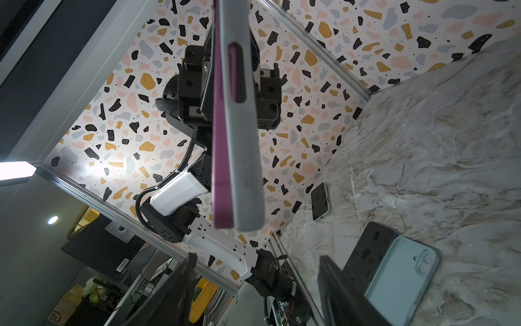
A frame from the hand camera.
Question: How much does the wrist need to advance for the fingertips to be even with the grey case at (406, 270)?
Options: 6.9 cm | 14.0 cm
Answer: 14.0 cm

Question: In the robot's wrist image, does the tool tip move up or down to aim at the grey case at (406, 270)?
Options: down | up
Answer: down

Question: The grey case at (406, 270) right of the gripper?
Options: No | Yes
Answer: Yes

